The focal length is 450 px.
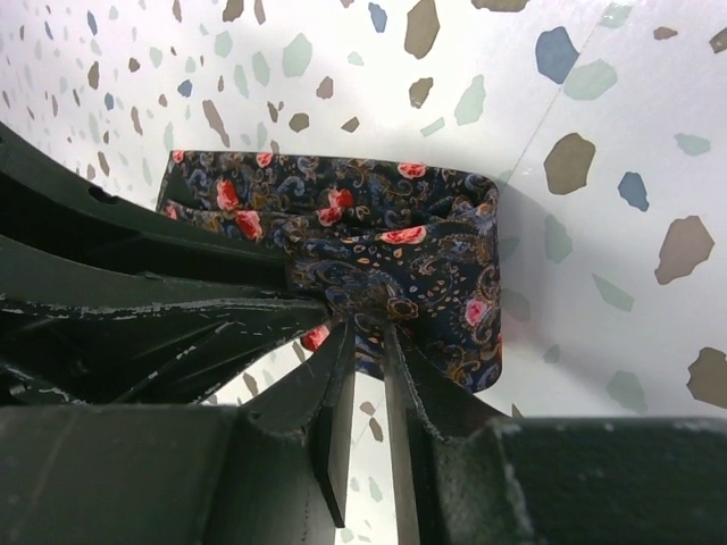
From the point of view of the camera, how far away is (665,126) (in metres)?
0.12

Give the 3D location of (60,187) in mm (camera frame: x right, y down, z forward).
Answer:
(-95, -28, 135)

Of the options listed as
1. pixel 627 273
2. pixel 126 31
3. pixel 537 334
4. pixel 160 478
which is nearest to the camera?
pixel 160 478

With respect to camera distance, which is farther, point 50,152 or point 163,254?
point 50,152

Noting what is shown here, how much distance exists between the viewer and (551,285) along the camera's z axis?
0.15 meters

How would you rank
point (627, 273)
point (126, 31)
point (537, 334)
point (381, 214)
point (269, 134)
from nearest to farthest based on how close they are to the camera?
point (627, 273)
point (537, 334)
point (381, 214)
point (269, 134)
point (126, 31)

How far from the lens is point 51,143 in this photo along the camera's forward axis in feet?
1.40

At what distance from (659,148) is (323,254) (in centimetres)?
10.0

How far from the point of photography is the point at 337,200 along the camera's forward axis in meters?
0.20

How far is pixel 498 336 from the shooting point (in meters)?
0.15

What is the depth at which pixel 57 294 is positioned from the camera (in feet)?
0.37

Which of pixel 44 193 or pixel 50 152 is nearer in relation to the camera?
pixel 44 193

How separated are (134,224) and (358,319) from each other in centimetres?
8.0

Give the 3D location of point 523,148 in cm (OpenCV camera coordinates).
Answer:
(5.0, -4.3, 14.6)

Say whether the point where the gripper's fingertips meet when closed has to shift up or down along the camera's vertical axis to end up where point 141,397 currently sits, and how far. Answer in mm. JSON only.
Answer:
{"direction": "down", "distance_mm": 22}

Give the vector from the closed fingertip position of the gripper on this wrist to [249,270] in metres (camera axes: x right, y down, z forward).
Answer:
(-0.046, -0.021, 0.022)

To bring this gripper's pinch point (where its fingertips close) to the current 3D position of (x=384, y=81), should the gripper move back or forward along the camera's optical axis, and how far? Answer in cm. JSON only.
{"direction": "forward", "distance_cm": 2.3}

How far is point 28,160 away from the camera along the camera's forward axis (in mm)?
131

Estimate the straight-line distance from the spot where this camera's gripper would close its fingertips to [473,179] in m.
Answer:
0.06

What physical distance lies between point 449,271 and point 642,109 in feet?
0.23

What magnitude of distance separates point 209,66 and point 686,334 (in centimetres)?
24.9

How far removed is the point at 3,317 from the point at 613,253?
170 mm

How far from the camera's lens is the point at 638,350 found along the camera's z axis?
141mm

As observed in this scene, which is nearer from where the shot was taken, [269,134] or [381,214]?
[381,214]

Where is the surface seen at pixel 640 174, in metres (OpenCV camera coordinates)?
(0.077, -0.030, 0.127)

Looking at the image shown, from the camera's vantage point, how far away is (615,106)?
4.98 inches

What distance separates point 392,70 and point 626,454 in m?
0.17
